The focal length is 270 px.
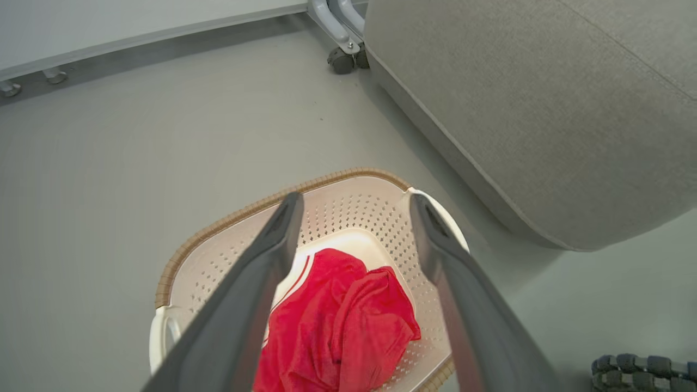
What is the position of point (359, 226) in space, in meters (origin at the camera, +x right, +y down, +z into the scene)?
(0.018, 0.033, 0.464)

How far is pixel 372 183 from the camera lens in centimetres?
37.9

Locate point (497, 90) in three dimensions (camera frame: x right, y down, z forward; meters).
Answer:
(0.201, -0.159, 0.355)

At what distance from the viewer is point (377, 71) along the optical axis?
0.579 meters

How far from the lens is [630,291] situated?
50.8cm

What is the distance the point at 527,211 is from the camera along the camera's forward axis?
15.38 inches

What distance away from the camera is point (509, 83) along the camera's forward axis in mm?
339

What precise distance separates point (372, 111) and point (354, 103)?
1.91 inches

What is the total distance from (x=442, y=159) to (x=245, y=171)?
42.5 centimetres

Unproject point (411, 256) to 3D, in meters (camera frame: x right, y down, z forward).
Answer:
(0.094, 0.073, 0.402)

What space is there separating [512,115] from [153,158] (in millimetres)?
635

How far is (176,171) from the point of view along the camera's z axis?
0.517m

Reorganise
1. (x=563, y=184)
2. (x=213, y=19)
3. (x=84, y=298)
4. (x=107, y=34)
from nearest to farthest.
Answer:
(x=563, y=184), (x=84, y=298), (x=107, y=34), (x=213, y=19)

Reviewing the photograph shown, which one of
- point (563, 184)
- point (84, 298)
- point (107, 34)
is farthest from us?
point (107, 34)

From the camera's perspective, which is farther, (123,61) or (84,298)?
(123,61)

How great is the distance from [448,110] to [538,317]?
406 millimetres

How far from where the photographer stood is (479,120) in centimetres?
39.8

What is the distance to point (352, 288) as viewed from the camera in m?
0.370

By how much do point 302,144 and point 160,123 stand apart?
0.309 meters

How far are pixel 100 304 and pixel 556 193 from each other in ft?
2.253

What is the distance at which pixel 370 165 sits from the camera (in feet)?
1.892

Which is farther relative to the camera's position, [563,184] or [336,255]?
[336,255]
